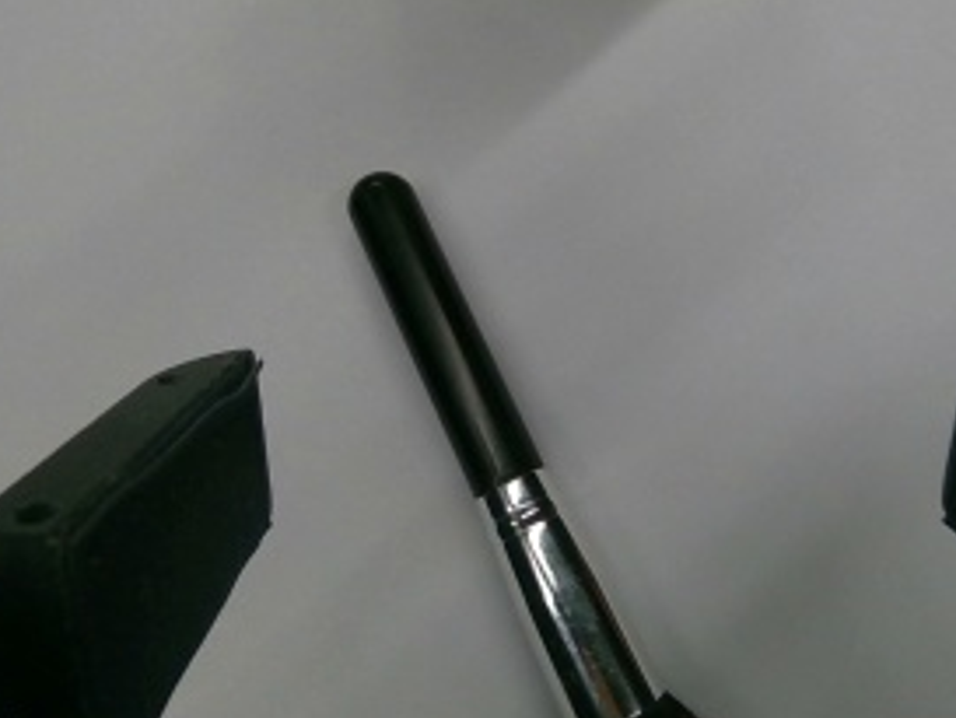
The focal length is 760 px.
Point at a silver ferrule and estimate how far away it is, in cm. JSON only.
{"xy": [607, 695], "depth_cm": 14.5}
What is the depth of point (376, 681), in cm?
16.8
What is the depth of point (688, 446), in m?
0.173
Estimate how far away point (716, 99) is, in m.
0.189
